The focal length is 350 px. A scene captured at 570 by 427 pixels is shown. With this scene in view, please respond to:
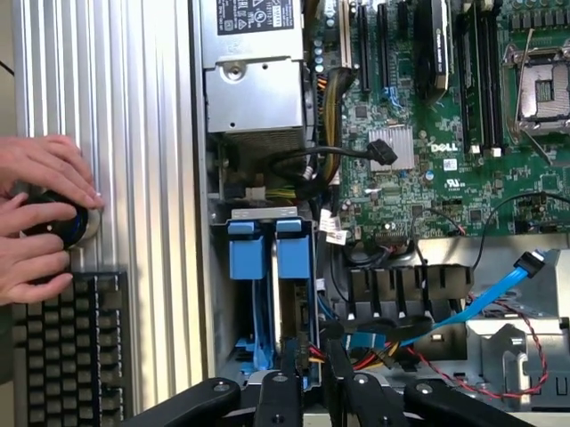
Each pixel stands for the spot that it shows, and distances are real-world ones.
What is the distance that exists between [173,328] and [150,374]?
0.196 feet

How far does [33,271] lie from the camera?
0.331m

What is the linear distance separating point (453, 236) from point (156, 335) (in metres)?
0.347

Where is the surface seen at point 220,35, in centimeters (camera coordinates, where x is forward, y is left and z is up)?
(23.0, 4.2, 12.1)

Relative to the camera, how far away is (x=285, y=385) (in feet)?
0.312

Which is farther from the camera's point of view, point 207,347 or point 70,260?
point 70,260

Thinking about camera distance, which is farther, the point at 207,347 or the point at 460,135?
the point at 460,135

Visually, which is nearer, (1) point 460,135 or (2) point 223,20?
(2) point 223,20

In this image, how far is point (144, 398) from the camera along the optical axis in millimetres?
405

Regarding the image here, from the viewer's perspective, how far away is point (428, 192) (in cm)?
36.2

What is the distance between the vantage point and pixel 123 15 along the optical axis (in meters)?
0.421

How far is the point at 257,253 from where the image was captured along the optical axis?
0.237m

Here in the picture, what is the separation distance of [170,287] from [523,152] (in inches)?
16.11

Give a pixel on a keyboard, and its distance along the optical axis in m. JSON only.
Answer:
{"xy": [67, 347], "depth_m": 0.375}

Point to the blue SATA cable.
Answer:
(499, 289)

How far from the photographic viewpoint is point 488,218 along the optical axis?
1.141 ft

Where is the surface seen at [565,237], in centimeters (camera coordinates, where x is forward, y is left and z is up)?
(36.4, -29.6, -2.1)

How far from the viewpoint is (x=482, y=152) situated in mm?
342

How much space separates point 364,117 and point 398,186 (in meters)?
0.080
